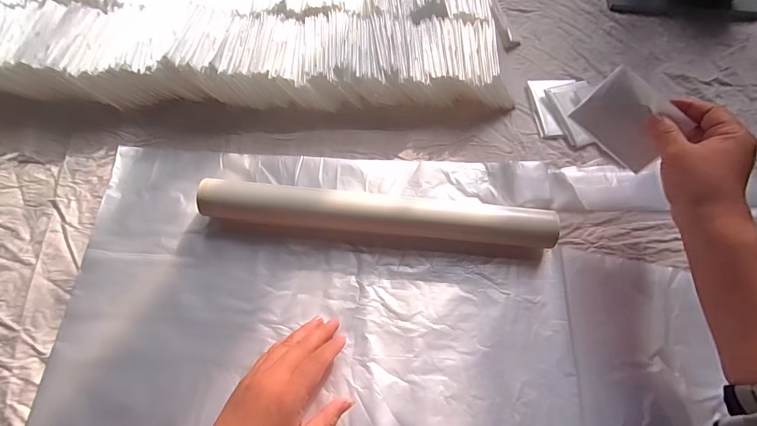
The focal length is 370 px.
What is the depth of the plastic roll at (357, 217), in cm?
38.3
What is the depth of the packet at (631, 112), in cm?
36.3
